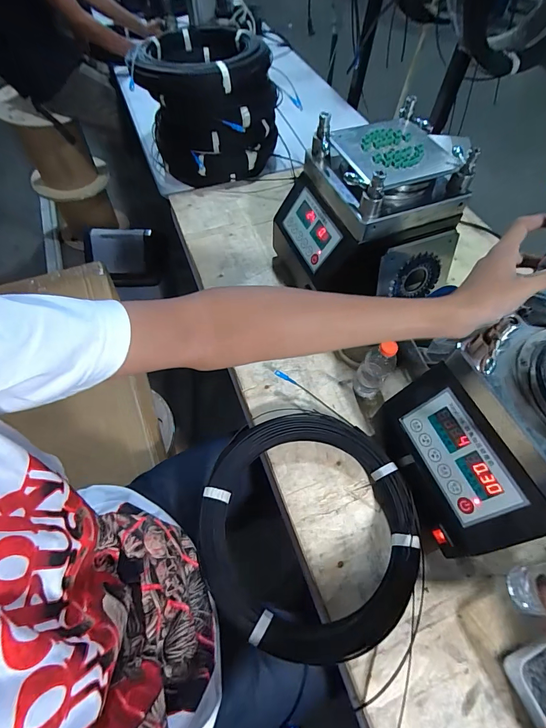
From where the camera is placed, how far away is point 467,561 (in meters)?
0.513

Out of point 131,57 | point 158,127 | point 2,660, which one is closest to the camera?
point 2,660

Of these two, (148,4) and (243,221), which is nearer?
(243,221)

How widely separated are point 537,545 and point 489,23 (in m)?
1.070

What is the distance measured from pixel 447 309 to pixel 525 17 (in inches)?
36.32

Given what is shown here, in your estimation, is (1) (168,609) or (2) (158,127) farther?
(2) (158,127)

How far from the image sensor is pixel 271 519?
1129 millimetres

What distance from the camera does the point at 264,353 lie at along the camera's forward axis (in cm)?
35.6

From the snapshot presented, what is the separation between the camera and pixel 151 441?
75.7 centimetres

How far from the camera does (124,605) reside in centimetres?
30.3

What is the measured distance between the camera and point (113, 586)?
318 millimetres

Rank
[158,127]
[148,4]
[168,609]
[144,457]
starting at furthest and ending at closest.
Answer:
1. [148,4]
2. [158,127]
3. [144,457]
4. [168,609]

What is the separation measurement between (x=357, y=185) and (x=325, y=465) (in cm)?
44.8

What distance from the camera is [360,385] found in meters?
0.639

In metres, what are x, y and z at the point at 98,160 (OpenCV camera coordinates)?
(-0.939, -1.101, 1.884)

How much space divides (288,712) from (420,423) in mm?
444

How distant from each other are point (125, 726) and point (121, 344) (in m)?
0.259

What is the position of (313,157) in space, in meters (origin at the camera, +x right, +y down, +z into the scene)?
(0.074, -0.377, 0.621)

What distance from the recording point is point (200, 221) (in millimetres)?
881

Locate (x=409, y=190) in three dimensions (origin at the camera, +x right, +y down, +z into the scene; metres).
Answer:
(0.225, -0.286, 0.558)

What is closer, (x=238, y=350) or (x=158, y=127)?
(x=238, y=350)

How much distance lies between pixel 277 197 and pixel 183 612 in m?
0.917

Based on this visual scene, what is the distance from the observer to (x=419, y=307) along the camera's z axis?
355 millimetres
